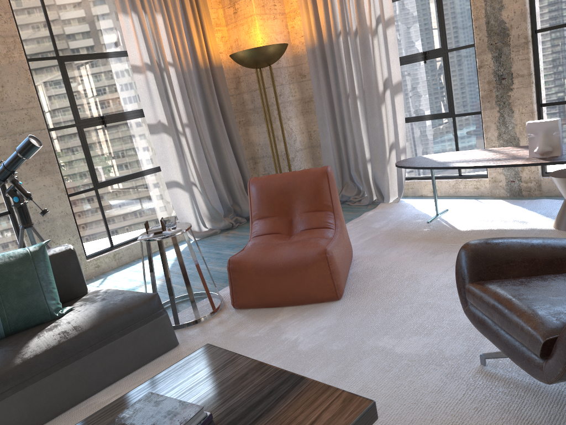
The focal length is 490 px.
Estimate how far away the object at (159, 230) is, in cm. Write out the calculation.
Opposite edges: (137, 240), (182, 227)
True size: about 31.0 cm
Size in the image = sqrt((182 - 137)^2 + (240 - 227)^2) = 47 px
Distance from the camera = focal length * true size / size in the image = 490 * 31.0 / 47 = 323.2 cm
